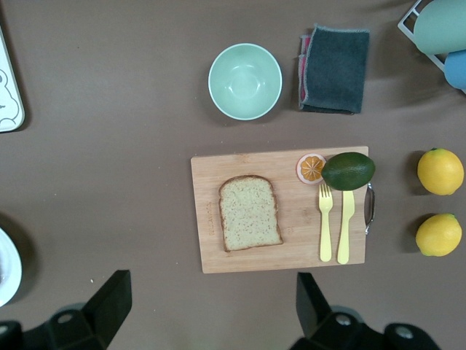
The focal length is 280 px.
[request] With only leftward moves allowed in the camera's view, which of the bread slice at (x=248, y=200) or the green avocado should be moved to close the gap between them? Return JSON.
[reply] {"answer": "the green avocado"}
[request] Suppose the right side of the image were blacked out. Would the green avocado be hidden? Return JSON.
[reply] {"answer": "yes"}
